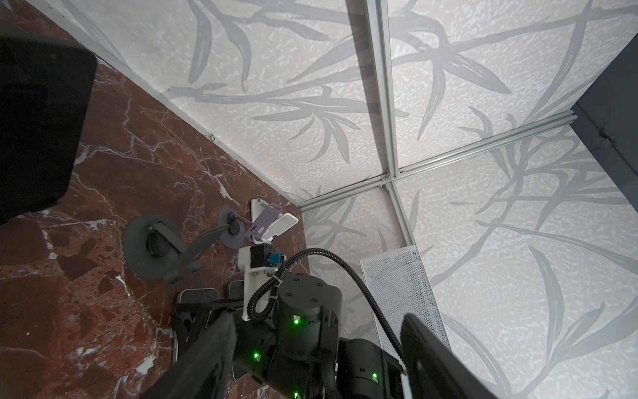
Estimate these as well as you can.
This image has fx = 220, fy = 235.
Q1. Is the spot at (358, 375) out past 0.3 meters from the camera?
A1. No.

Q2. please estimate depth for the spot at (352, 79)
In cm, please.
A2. 48.1 centimeters.

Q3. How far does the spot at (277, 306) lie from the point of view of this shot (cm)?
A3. 22.9 centimeters.

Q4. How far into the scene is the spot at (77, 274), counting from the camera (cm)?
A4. 22.9 centimeters.

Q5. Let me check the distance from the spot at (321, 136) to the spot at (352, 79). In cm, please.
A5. 17.0 centimeters.

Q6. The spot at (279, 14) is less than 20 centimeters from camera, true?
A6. No.

